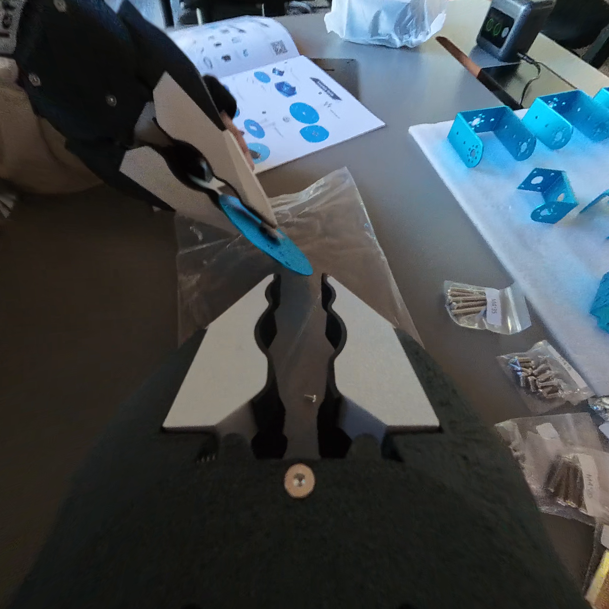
Could you check if the spot at [56, 150] is closer to the camera than 9.9 centimetres?
Answer: no
camera distance: the spot at [213, 392] less than the blue metal disc at [263, 239]?
Answer: yes
From the blue metal disc at [263, 239], how far is the spot at [210, 121]? Reply in plain English.
Answer: It comes to 7.3 centimetres.
Does the spot at [59, 178] fall at a range of less than 20 centimetres from the camera?
Answer: no
Can you see whether the spot at [591, 368] or the spot at [210, 121] is farther from the camera? Reply in plain English.
Answer: The more distant is the spot at [591, 368].
Quick one: depth of the spot at [80, 337]? Reply in plain English.
Answer: 19.2 centimetres or so.
Q: distance between the spot at [80, 337] and the spot at [59, 178]? Reply in plain English.
Answer: I'd say 17.5 centimetres.
